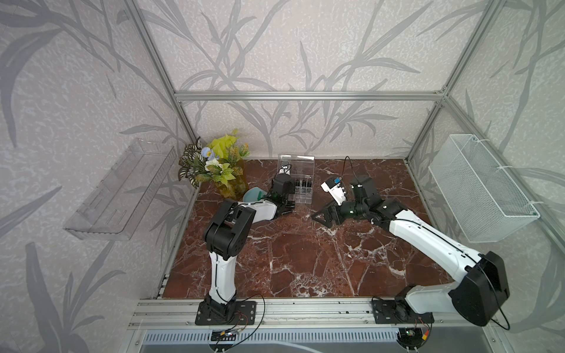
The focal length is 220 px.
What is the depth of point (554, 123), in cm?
57.7
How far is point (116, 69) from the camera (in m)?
0.69
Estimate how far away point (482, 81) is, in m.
0.79
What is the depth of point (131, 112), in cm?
74.7
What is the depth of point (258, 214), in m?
0.64
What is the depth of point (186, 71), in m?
0.90
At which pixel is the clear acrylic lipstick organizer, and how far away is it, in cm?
(302, 172), 117.4 cm
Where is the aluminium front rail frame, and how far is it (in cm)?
(317, 326), 73.7 cm
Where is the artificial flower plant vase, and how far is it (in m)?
(219, 161), 0.905 m
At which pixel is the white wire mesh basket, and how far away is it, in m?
(494, 211), 0.604 m
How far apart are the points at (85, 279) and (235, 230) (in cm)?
44.8
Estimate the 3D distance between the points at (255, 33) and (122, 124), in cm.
55.9
